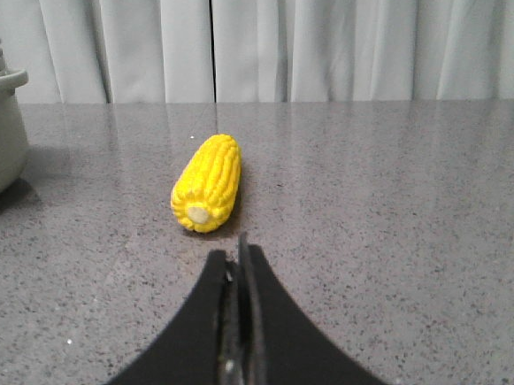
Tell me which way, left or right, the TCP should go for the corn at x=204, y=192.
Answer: left
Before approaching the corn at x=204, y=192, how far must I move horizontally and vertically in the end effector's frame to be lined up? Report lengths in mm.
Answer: 23 left, then 71 down
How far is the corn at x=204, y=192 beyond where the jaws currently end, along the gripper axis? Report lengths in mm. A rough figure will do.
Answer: 214
